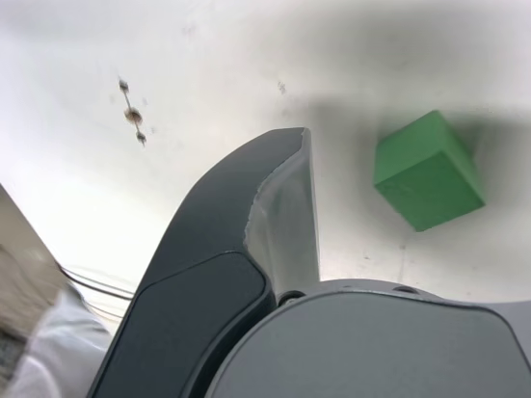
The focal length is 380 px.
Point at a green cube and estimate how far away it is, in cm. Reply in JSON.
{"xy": [427, 178], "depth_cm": 17.8}
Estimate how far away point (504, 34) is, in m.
0.172
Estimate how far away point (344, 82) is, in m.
0.202
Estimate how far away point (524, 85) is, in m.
0.184
